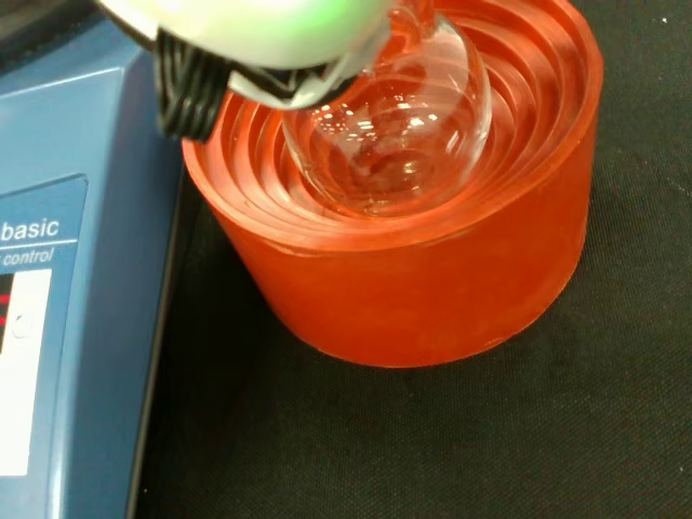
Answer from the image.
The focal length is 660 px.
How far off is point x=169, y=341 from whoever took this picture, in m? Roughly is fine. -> 0.18 meters.
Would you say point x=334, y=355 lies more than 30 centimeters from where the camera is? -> Nope.
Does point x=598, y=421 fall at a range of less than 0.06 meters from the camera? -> Nope.
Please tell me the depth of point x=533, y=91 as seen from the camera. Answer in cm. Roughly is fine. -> 15 centimeters.
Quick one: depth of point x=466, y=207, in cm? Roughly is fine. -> 13 centimeters.
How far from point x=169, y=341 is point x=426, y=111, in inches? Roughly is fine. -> 4 inches.
